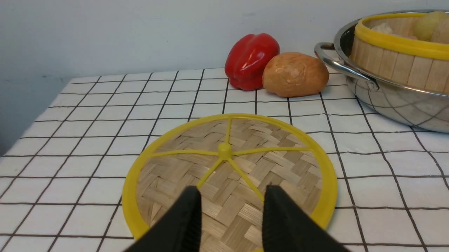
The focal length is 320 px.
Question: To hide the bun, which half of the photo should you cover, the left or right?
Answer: right

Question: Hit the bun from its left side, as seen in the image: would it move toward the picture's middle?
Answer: no

